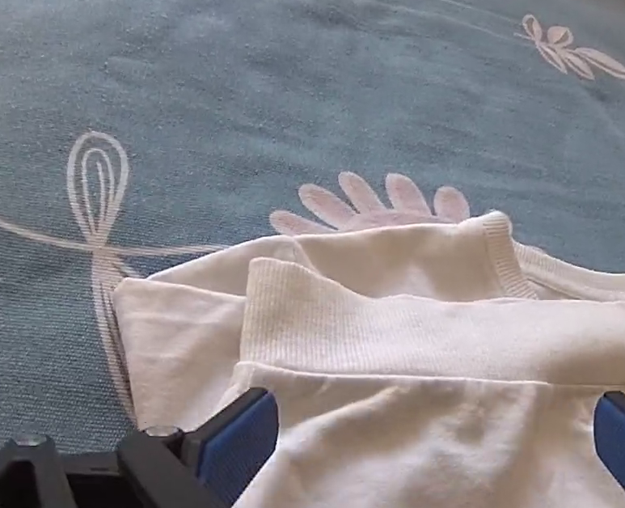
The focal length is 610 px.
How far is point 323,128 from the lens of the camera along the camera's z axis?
0.311 metres

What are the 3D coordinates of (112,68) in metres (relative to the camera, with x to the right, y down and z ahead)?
(-0.104, -0.092, 0.285)

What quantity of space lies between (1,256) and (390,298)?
156 millimetres

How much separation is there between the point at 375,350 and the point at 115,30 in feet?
0.736

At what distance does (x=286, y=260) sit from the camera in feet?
0.758

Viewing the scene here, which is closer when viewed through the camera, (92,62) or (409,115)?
(92,62)

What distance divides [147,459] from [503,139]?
1.031 feet

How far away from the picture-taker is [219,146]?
278mm

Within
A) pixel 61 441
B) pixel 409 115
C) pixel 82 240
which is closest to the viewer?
pixel 61 441

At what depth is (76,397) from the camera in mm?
189

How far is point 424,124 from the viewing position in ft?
1.104

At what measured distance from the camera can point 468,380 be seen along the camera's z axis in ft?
0.681

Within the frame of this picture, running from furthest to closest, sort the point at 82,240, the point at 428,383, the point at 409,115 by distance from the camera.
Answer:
the point at 409,115 → the point at 82,240 → the point at 428,383

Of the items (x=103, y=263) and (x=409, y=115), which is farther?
(x=409, y=115)

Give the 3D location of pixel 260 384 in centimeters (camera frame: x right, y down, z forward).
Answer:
(-1.7, 4.1, 18.7)

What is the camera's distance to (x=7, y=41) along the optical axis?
0.904ft

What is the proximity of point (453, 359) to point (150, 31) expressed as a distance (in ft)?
0.771

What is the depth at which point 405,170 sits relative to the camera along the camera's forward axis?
1.013 feet

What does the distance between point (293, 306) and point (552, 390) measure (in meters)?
0.107

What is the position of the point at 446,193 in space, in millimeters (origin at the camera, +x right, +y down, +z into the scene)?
(69, -31, 305)

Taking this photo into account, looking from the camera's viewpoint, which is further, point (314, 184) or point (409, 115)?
point (409, 115)

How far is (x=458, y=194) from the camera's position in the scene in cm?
30.8

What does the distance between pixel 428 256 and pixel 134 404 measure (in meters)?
0.142
